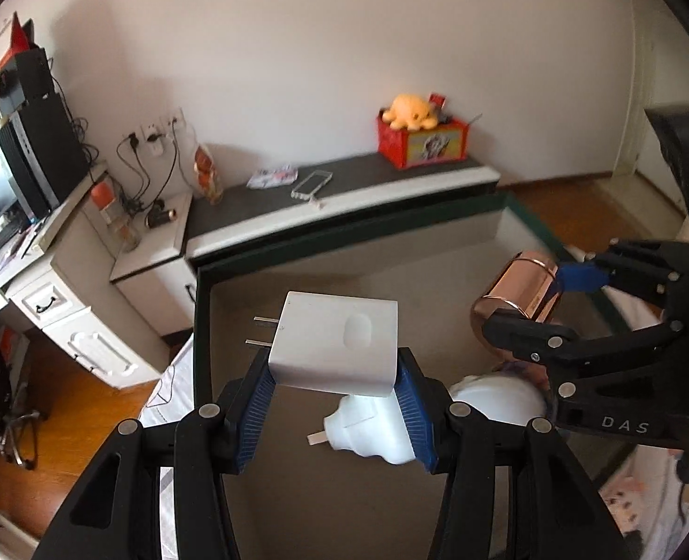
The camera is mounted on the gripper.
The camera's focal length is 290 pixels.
(1) please estimate depth for the spot at (x=240, y=300)
Answer in centimetres. A rough figure will do.
Solution: 21
(2) How do the spot at (x=497, y=159) and the spot at (x=98, y=193) compare, which is closer to the camera?
Solution: spot at (x=98, y=193)
(3) The spot at (x=424, y=268) nearer to the lens than the spot at (x=446, y=395)?
Solution: nope
